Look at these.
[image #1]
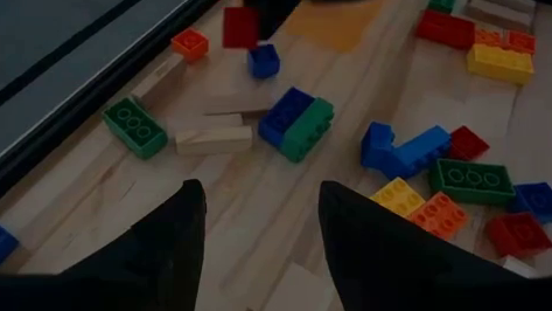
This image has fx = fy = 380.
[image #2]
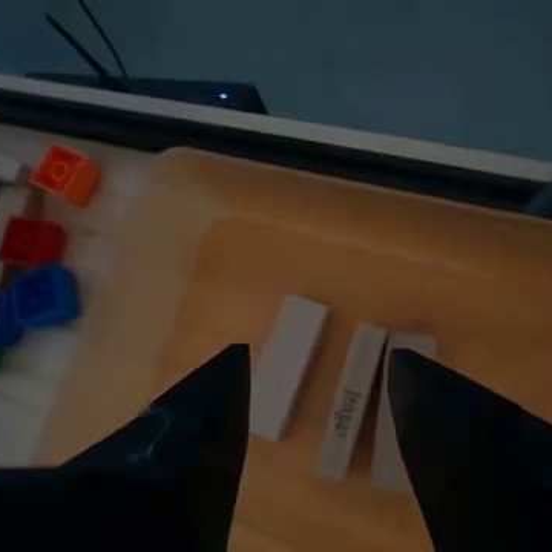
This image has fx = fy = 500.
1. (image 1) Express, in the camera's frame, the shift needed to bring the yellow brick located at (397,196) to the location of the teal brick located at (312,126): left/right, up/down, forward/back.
Left: 7 cm; up: 6 cm; forward: 3 cm.
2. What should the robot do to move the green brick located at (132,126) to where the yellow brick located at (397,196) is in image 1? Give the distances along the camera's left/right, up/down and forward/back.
Right: 25 cm; down: 6 cm; back: 5 cm.
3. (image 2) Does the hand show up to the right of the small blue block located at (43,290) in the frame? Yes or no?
Yes.
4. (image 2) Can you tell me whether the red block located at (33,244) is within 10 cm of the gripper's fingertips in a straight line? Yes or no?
No.
